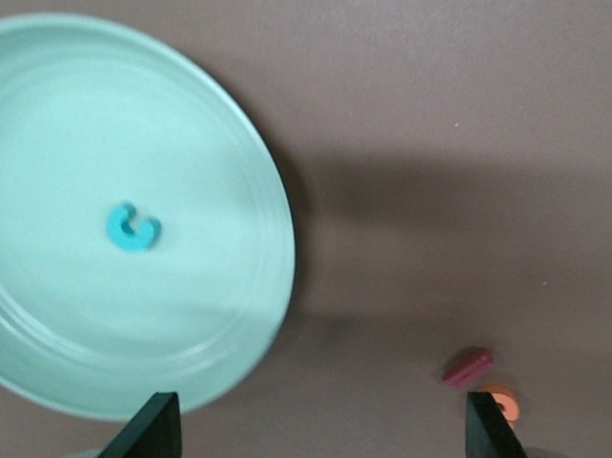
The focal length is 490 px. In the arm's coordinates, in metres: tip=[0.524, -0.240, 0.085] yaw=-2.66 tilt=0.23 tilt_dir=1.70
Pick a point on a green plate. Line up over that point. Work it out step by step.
Green plate: at (83, 119)
Going straight down, the gripper lands at: (348, 287)
Error right in the picture ≈ -0.125 m
Error up in the picture ≈ 0.088 m
Picture right, in the arm's axes = (cos(yaw), sin(yaw)) = (cos(-2.66), sin(-2.66)) = (-0.886, -0.463)
Picture up, in the arm's axes = (-sin(yaw), cos(yaw)) = (0.463, -0.886)
Move = error right · picture right + error up · picture up = -0.125 · (-0.886, -0.463) + 0.088 · (0.463, -0.886) = (0.151, -0.020) m
Target = tip + move = (0.524, -0.240) + (0.151, -0.020) = (0.675, -0.260) m
Distance to move = √(0.151² + (-0.020)²) = 0.152 m
Lined up already (within 0.02 m)? 0.152 ≥ 0.02, so no
